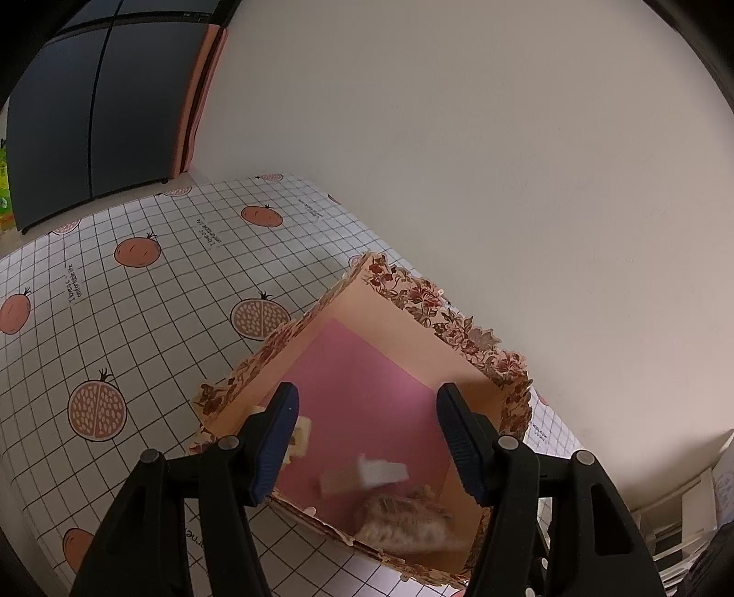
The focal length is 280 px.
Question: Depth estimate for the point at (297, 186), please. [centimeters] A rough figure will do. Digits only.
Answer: 55

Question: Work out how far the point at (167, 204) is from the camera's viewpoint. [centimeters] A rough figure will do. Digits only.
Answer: 35

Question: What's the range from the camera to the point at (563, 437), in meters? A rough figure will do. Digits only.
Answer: 0.42

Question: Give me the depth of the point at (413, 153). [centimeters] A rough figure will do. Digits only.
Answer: 50

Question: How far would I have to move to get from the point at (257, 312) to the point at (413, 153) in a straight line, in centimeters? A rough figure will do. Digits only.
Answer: 44

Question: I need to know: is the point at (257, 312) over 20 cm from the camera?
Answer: Yes

